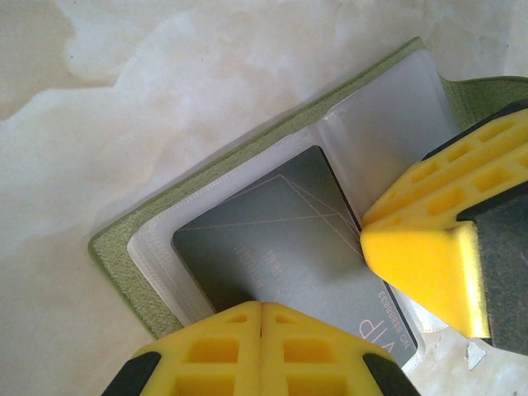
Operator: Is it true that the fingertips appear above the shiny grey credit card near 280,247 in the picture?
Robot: no
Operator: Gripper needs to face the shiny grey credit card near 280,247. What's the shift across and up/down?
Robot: right: 6 mm, then up: 13 mm
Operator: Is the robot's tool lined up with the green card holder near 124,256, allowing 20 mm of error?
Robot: no
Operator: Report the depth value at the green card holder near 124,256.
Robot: 87 mm
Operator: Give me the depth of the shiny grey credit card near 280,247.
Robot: 104 mm
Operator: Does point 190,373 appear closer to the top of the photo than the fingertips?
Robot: no
